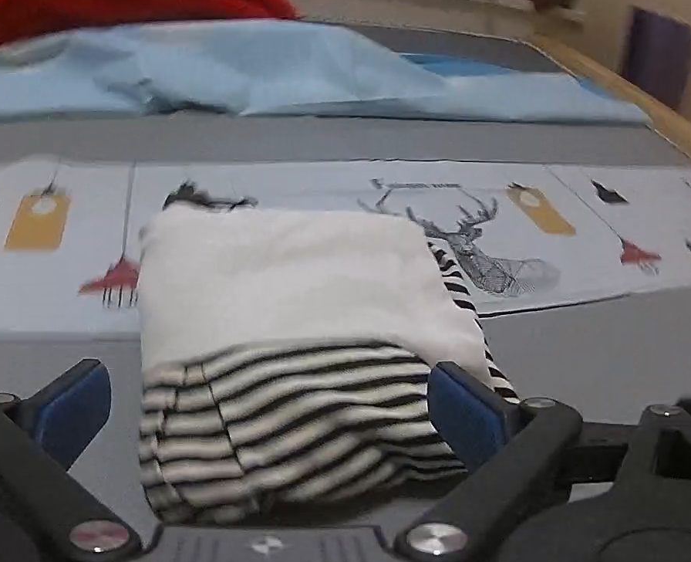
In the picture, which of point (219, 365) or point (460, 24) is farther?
point (460, 24)

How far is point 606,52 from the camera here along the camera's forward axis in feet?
4.91

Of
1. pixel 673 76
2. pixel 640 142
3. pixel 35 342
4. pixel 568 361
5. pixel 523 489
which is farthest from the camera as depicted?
pixel 673 76

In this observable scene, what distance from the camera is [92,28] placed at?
31.77 inches

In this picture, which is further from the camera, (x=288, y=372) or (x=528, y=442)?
(x=288, y=372)

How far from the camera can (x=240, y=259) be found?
417mm

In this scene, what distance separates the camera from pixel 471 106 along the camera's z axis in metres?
0.98

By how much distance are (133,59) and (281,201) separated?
15.19 inches

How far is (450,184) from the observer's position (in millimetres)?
759

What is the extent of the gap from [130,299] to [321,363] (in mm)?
221

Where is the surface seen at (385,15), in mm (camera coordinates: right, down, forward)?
(121, -708, 1439)

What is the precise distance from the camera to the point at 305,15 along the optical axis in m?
1.40

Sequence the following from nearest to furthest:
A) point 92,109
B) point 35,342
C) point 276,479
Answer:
point 276,479
point 35,342
point 92,109

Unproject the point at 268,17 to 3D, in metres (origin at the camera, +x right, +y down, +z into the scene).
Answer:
(-0.122, -0.443, 0.894)

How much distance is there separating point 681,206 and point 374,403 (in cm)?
75.2

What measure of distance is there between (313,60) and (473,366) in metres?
0.66

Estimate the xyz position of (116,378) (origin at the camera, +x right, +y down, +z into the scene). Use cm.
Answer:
(-17.3, 7.7, 41.3)

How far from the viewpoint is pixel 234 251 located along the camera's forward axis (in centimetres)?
42.1

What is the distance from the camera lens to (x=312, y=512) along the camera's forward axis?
13.96 inches

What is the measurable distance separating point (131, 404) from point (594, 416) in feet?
1.23

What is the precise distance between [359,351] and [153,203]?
358mm

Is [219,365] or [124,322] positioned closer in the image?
[219,365]

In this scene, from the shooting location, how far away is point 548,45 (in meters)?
1.50
